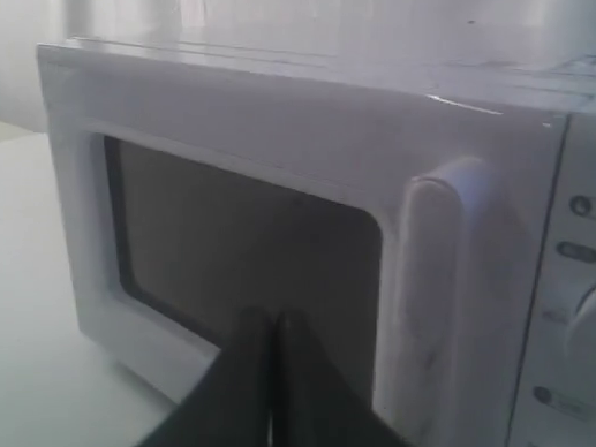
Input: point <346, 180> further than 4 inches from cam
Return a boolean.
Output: true
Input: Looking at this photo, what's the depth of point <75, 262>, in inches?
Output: 17.8 inches
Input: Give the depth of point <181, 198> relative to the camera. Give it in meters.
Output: 0.360 meters
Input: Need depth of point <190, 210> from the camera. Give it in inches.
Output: 14.1 inches
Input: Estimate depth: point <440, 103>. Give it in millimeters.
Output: 211 millimeters
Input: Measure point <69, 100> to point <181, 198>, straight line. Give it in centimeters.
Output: 11.3 centimeters
